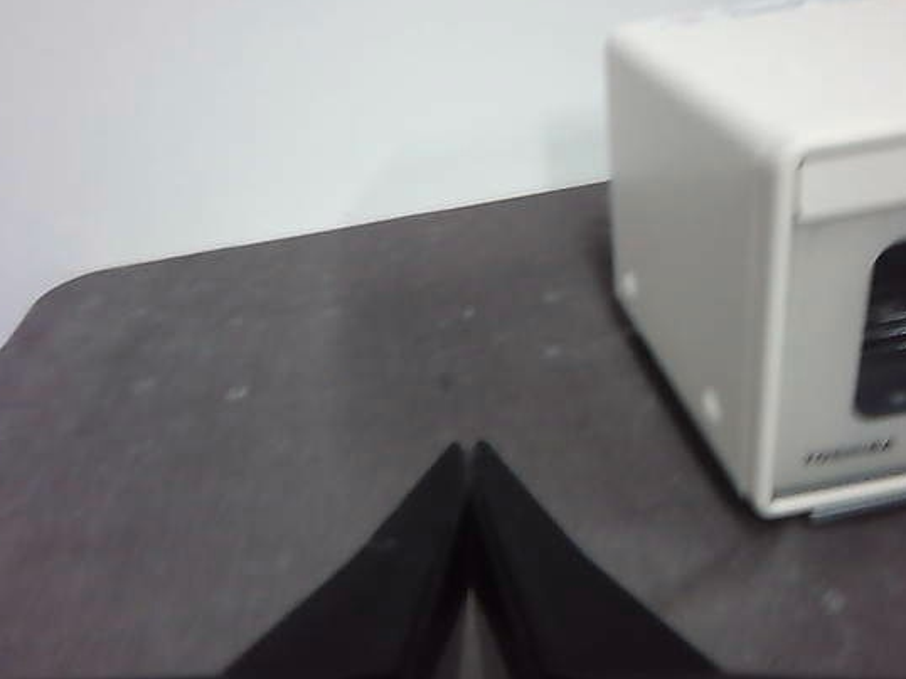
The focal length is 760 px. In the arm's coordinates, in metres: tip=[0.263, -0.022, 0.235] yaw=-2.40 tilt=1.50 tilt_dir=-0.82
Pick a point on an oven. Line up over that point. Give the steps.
Oven: pixel (814, 246)
Going straight down, the gripper lands: below the picture
Offset right in the picture ≈ 0.118 m
Offset up in the picture ≈ 0.157 m
Picture right, in the arm's axes = (cos(yaw), sin(yaw)) = (cos(-2.40), sin(-2.40)) = (-0.737, -0.675)
Picture up, in the arm's axes = (-sin(yaw), cos(yaw)) = (0.675, -0.737)
Move = offset right * picture right + offset up * picture up = 0.118 * (-0.737, -0.675) + 0.157 * (0.675, -0.737) = (0.019, -0.195) m
Target = tip + move = (0.263, -0.022) + (0.019, -0.195) = (0.282, -0.217) m
Distance to move = sqrt(0.019^2 + (-0.195)^2) = 0.196 m
Lined up to begin with (within 0.02 m)? 0.196 >= 0.02, so no
